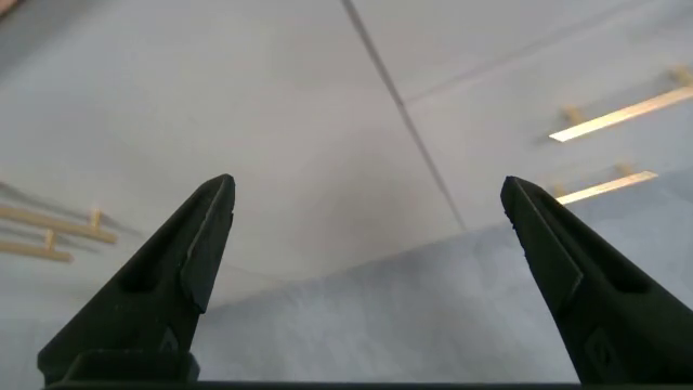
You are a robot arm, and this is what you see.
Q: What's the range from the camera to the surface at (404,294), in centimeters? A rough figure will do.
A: approx. 78 cm
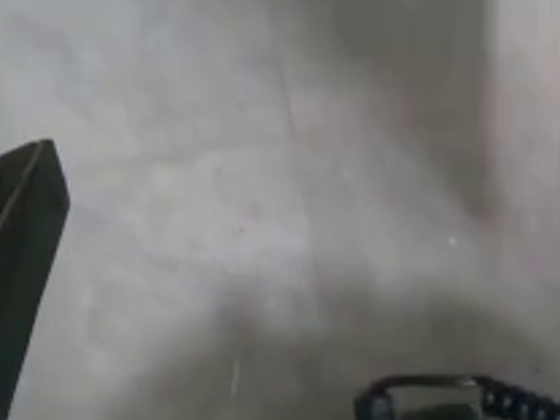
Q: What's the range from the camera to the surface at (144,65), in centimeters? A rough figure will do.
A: approx. 74 cm
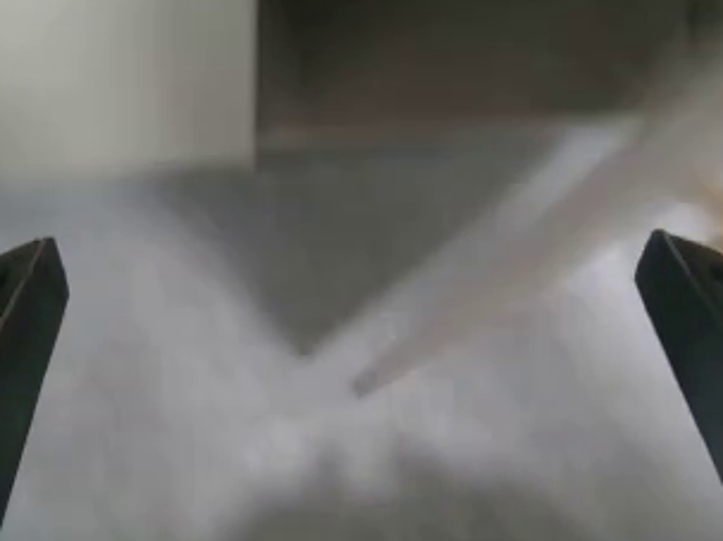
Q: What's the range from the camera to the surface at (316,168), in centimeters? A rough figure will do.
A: approx. 80 cm
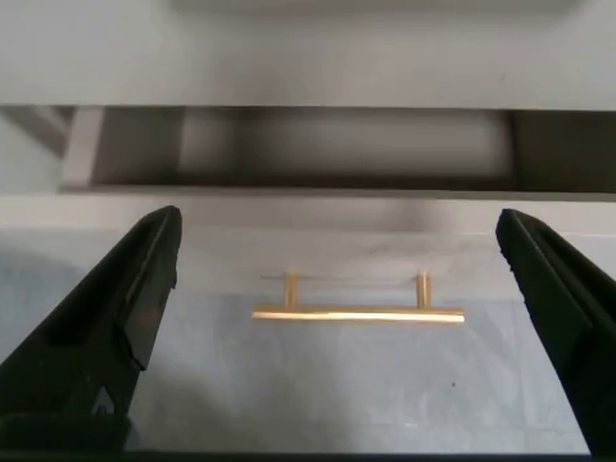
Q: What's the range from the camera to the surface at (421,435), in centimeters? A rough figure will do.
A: approx. 62 cm
